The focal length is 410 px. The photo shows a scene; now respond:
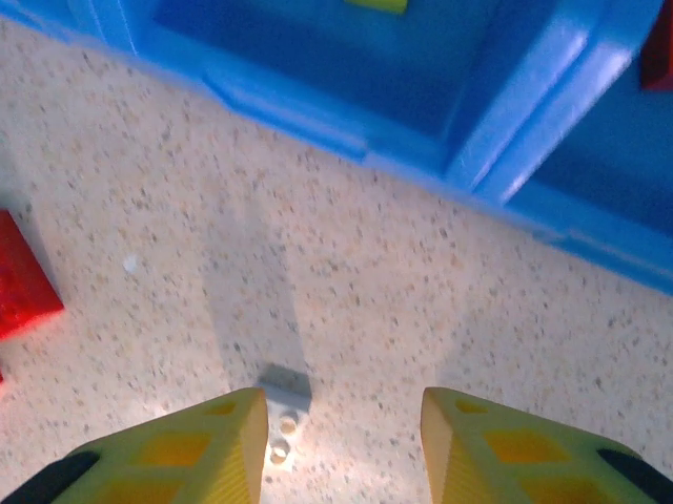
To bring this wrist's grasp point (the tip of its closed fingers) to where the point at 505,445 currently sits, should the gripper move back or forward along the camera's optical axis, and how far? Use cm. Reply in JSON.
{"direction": "back", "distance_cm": 2.3}

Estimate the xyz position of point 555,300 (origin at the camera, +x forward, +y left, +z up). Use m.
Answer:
(0.211, -0.112, -0.023)

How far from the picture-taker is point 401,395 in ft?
0.709

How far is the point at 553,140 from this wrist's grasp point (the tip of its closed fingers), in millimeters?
101

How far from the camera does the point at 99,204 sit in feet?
0.719

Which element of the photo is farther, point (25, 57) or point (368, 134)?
point (25, 57)

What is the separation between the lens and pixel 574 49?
10.2 centimetres

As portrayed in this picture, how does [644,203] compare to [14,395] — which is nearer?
[644,203]

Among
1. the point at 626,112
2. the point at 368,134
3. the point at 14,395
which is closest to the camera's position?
the point at 368,134

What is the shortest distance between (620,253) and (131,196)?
230 millimetres

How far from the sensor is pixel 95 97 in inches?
8.54

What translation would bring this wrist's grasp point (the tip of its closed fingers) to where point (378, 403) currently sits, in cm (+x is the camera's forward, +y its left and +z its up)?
(12.4, -2.0, -4.3)

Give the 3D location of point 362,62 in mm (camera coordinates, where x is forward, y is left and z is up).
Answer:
(206, -12, 98)

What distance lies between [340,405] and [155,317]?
4.32 inches

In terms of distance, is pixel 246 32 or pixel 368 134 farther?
pixel 246 32

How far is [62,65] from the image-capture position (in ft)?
0.712

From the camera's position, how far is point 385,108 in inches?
8.14

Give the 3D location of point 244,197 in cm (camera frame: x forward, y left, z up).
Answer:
(21.6, 4.9, 3.1)

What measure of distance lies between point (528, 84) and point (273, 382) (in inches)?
7.04

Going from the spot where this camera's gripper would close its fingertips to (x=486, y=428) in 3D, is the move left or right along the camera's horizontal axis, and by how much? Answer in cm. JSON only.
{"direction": "right", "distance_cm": 2.4}

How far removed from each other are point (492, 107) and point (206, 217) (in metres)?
0.151

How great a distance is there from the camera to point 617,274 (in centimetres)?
20.9

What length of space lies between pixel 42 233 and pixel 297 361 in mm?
155

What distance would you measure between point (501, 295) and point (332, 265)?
0.088 m

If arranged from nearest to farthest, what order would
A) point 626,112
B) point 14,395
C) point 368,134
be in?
1. point 368,134
2. point 626,112
3. point 14,395

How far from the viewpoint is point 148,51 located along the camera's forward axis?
157mm

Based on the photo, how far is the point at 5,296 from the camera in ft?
0.660
